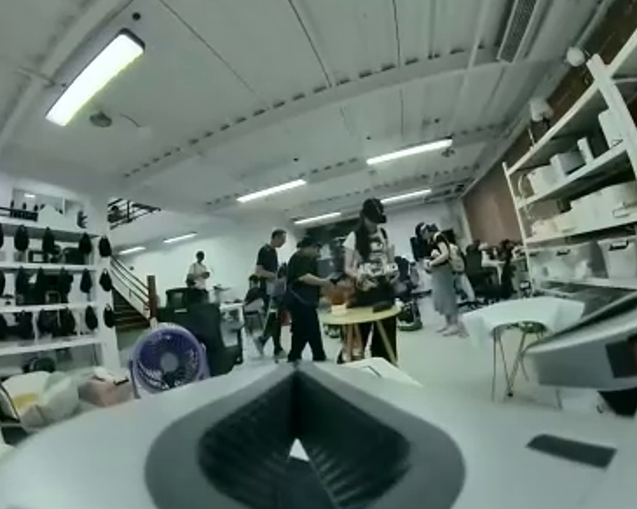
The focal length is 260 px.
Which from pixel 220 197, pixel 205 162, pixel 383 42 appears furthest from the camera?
pixel 220 197

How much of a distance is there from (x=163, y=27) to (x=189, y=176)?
8.564ft

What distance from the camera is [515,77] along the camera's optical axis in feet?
8.044

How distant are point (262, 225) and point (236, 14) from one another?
3.688 metres

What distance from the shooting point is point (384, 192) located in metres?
4.763

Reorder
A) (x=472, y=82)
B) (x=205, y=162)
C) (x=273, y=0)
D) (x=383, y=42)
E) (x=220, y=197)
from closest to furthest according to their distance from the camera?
(x=273, y=0), (x=383, y=42), (x=472, y=82), (x=205, y=162), (x=220, y=197)

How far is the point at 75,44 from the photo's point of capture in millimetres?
978

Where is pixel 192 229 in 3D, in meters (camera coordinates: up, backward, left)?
(0.449, -4.468, 2.284)

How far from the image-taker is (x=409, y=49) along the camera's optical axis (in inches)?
78.45

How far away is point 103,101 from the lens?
5.758 ft

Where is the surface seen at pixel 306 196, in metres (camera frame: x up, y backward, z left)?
(1.103, -4.888, 0.221)

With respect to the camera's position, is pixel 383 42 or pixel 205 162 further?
pixel 205 162

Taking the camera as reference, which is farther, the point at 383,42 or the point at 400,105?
the point at 400,105

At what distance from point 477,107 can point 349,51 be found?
226.8 cm

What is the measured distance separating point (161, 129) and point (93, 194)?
56.09 inches

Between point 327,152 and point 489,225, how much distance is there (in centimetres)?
347.5

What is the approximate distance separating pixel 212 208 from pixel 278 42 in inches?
133.87

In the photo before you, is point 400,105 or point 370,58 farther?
point 400,105

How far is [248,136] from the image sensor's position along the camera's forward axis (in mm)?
2743

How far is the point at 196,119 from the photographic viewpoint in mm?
2458

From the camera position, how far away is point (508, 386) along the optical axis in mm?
1507

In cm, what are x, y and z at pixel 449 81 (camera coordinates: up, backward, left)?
(192.5, -250.8, -152.1)

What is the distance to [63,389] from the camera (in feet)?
4.852
